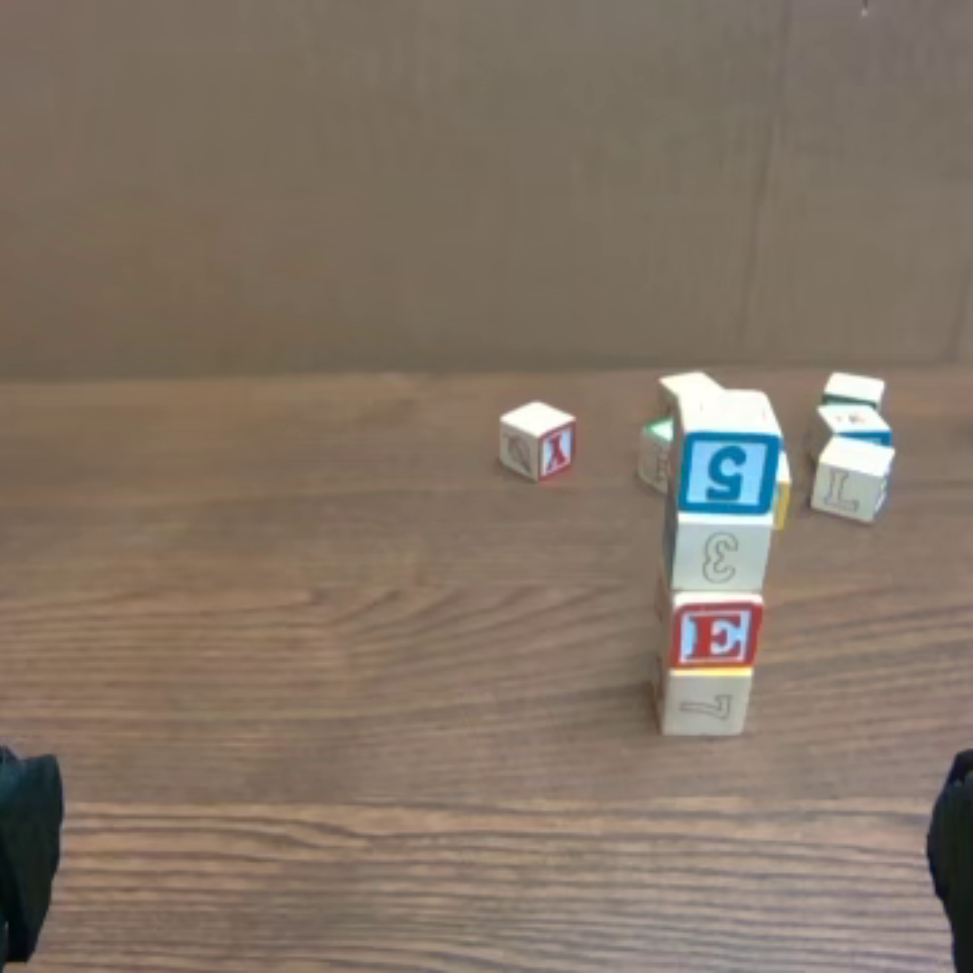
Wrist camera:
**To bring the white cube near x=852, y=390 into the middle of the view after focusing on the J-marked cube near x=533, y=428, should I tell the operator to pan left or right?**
Right

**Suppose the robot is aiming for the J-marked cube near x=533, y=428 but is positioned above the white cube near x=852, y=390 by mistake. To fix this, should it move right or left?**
Left

